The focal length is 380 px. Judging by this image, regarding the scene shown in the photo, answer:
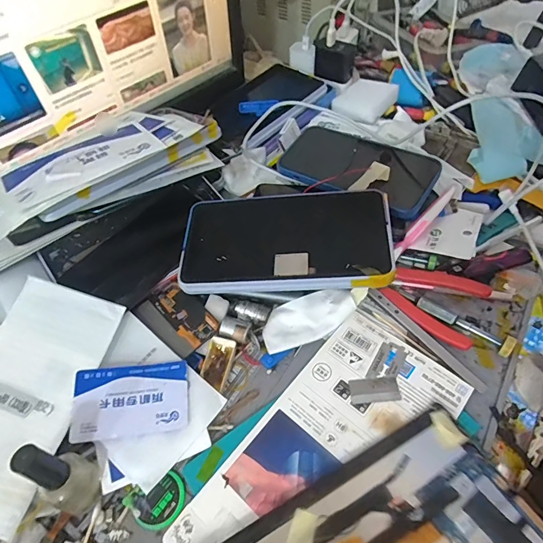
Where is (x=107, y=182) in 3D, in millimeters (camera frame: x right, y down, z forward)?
(-145, -79, 333)

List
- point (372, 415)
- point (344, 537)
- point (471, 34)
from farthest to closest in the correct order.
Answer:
point (471, 34)
point (372, 415)
point (344, 537)

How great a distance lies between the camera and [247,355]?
0.34 m

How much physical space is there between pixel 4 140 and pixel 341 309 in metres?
0.35

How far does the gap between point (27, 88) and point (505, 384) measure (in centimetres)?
48.9

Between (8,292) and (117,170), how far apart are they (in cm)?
14.1

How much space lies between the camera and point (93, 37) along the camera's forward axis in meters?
0.36

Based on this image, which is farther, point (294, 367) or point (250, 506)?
point (294, 367)

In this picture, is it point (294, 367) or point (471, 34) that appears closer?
point (294, 367)

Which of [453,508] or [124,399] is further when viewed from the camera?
[124,399]

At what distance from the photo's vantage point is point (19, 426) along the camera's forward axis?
275 millimetres

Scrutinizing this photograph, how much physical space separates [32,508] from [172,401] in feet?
0.37

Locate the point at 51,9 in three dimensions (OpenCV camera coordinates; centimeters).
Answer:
(-18.7, -22.2, 32.0)

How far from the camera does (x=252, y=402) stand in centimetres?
31.5

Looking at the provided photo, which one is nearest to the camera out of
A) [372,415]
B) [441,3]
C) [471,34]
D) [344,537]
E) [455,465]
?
[344,537]

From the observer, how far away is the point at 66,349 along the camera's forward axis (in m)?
0.31

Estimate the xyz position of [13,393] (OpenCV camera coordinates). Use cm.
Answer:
(-19.4, 9.2, 28.5)

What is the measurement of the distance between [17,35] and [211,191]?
20.7 centimetres

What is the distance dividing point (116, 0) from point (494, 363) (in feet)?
1.54

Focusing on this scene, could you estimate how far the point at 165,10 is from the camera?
0.39 metres

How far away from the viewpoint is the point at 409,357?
0.32m

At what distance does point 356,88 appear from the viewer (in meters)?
0.53

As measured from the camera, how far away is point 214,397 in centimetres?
29.9
